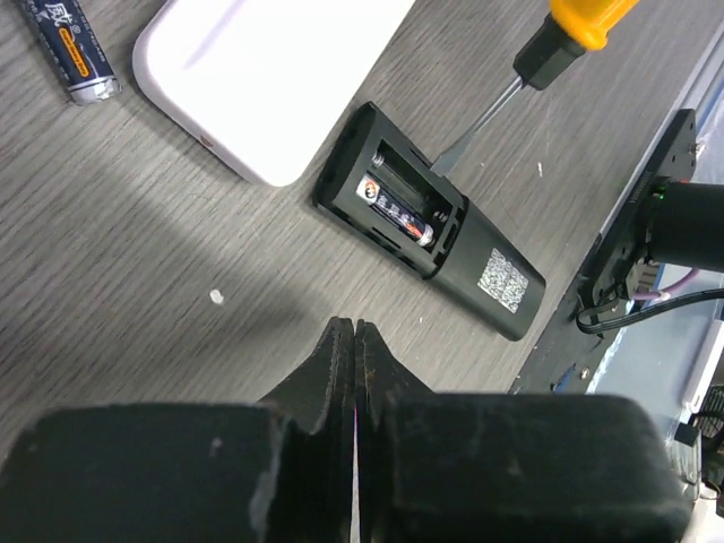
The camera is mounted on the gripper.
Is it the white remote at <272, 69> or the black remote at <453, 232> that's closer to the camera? the white remote
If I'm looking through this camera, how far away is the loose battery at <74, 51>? 89 mm
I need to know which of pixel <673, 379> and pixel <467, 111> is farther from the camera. pixel <673, 379>
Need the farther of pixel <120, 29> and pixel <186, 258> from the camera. pixel <186, 258>
